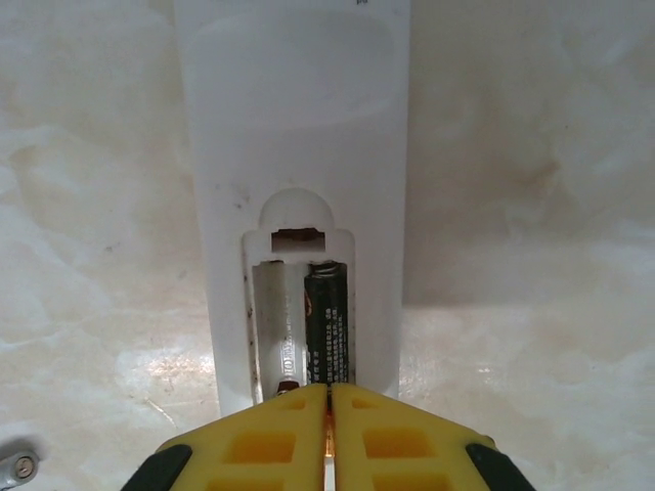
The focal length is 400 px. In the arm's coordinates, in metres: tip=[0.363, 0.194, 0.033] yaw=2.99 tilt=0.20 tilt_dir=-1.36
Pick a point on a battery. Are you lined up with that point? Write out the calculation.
Battery: at (325, 281)
Where the gripper would land: (331, 386)
Error right in the image ≈ -0.001 m
Error up in the image ≈ 0.027 m
Image right, in the arm's axes = (cos(yaw), sin(yaw)) = (cos(2.99), sin(2.99)) = (-0.989, 0.151)
Image up, in the arm's axes = (-sin(yaw), cos(yaw)) = (-0.151, -0.989)
Move = error right * image right + error up * image up = -0.001 * (-0.989, 0.151) + 0.027 * (-0.151, -0.989) = (-0.003, -0.027) m
Target = tip + move = (0.363, 0.194) + (-0.003, -0.027) = (0.360, 0.167) m
Length of the move = sqrt((-0.003)^2 + (-0.027)^2) = 0.027 m
Lined up (within 0.02 m)? 0.027 >= 0.02, so no
